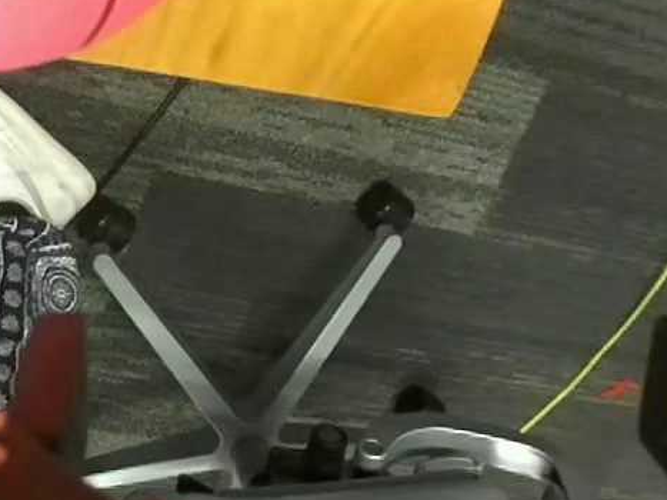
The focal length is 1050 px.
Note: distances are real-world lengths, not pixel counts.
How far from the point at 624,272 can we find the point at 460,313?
28.6cm

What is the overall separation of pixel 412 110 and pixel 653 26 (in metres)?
1.299

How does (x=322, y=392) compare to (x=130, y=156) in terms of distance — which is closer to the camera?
(x=130, y=156)

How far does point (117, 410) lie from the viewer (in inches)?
61.96

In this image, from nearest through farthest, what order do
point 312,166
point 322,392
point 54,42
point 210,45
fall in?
point 54,42 → point 210,45 → point 312,166 → point 322,392

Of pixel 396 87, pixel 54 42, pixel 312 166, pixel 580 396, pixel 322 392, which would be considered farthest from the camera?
pixel 580 396

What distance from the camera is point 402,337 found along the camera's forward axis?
5.707 ft

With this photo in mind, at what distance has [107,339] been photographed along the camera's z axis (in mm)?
1500

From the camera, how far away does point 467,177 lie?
5.289 ft

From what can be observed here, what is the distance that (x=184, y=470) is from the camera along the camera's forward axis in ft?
4.734

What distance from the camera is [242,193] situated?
1.493 meters

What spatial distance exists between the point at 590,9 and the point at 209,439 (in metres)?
0.812

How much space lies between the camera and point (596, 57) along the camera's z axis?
156.9cm

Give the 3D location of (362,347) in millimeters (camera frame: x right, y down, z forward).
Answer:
(42, 157, 1722)

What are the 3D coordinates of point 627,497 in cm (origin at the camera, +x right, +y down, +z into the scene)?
(55.1, 47.2, 213.8)

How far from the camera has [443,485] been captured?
3.938 ft

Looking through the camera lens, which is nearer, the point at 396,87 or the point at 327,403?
the point at 396,87

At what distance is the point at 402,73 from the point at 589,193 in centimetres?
138.7

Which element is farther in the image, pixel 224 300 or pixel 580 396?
pixel 580 396

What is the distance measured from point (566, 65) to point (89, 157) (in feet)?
2.286

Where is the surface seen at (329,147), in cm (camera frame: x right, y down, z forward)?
(-0.9, -14.6, 150.5)

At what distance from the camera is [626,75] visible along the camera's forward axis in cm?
160.4

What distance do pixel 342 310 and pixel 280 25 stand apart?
113.8 cm
